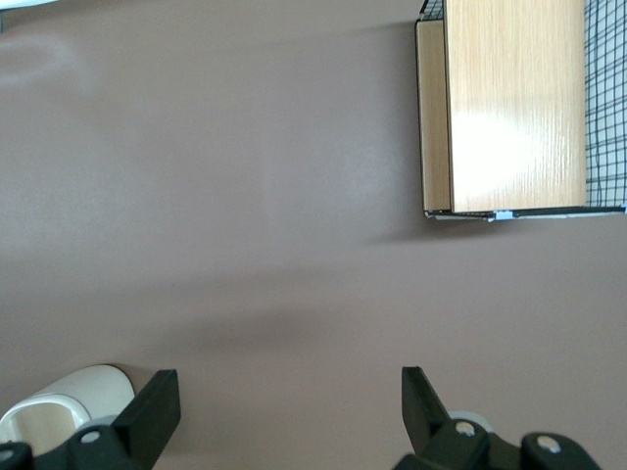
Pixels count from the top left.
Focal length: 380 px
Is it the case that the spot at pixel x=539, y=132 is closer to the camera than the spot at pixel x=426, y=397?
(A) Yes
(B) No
(B) No

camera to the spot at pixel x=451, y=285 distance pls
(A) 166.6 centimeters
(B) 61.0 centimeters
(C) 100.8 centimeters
(B) 61.0 centimeters

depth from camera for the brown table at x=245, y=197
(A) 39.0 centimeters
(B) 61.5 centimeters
(B) 61.5 centimeters

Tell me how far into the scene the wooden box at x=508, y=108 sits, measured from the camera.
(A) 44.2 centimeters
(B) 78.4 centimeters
(A) 44.2 centimeters

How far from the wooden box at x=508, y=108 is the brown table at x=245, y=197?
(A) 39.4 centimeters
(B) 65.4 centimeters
(A) 39.4 centimeters

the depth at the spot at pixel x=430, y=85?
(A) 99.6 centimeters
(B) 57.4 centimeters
(B) 57.4 centimeters

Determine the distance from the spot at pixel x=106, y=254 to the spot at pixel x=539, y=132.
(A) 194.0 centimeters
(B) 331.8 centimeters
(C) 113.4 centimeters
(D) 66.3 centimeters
(D) 66.3 centimeters

